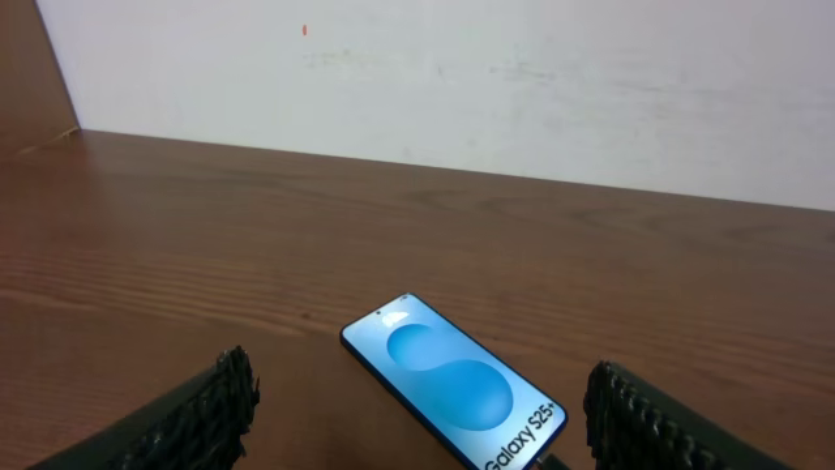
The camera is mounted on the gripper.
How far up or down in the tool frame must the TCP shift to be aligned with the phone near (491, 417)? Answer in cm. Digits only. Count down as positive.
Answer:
14.7
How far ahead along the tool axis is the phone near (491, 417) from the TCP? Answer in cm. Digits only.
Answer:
11.8
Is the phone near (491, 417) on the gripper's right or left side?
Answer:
right
